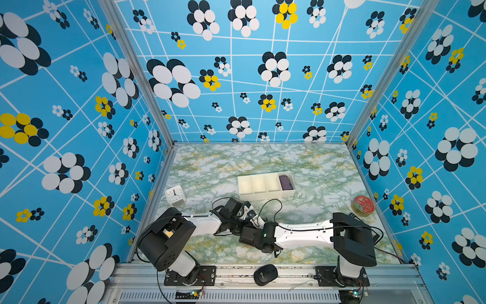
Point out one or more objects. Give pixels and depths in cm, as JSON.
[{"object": "round red lid tin", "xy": [362, 206], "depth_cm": 90.3}, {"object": "black computer mouse", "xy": [263, 274], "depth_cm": 73.0}, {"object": "purple rolled sock", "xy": [285, 182], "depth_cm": 97.0}]
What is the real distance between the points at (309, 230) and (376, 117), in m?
0.84
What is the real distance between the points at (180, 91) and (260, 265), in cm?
93.0
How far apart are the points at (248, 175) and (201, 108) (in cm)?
47.2
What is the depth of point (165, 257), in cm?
43.3
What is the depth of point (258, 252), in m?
0.81
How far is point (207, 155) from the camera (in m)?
1.16
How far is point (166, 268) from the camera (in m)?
0.46
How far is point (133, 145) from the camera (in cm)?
88.0
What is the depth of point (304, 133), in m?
1.22
